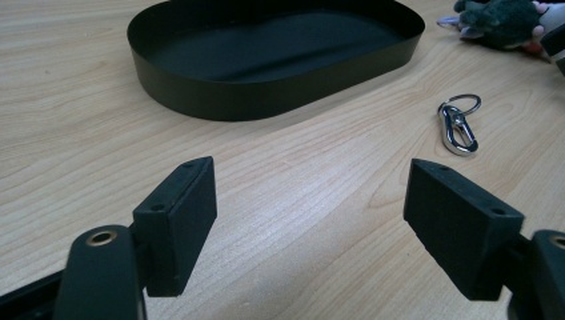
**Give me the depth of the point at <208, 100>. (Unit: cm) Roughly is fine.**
19

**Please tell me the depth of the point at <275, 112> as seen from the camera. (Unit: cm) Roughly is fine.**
21

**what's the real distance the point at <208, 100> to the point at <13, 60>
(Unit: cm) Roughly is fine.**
17

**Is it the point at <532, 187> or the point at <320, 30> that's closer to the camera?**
point at <532, 187>

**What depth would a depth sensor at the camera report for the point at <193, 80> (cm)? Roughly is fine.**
18

